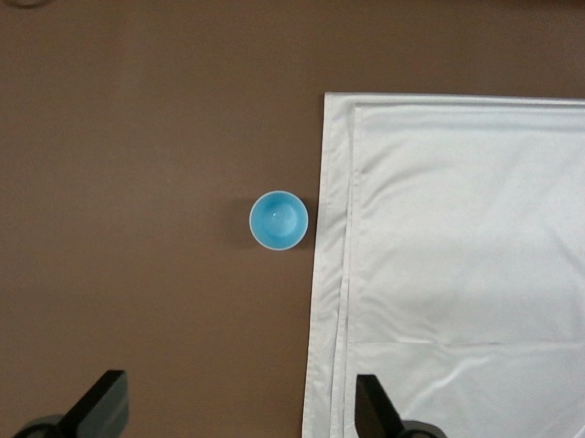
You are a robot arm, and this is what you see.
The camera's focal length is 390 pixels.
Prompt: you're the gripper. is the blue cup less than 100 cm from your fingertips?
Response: Yes

